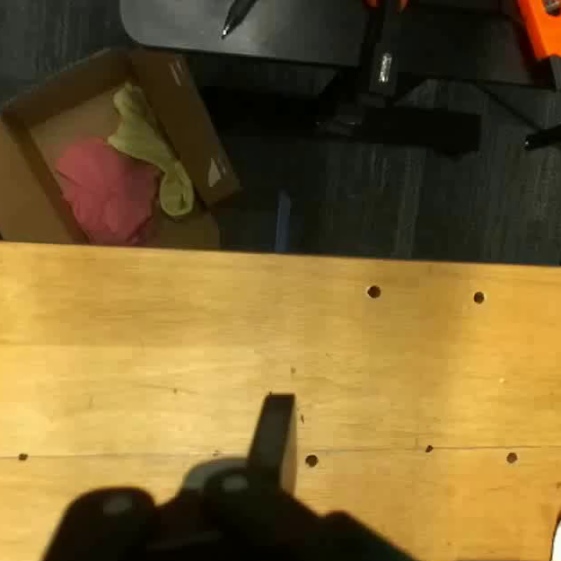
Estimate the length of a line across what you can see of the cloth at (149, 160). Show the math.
True size ≈ 24.9 cm
Opposite edges: (114, 95), (180, 217)
Size in pixels = √((180 - 114)² + (217 - 95)²) = 139 px
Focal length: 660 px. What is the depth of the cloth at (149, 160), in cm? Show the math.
Distance = focal length · true size / size in pixels = 660 · 24.9 / 139 = 118.2 cm
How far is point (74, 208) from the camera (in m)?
1.215
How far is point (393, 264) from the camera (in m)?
0.477
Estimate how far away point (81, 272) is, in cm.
43.5
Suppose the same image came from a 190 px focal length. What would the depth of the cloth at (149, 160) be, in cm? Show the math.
Distance = focal length · true size / size in pixels = 190 · 24.9 / 139 = 34.0 cm
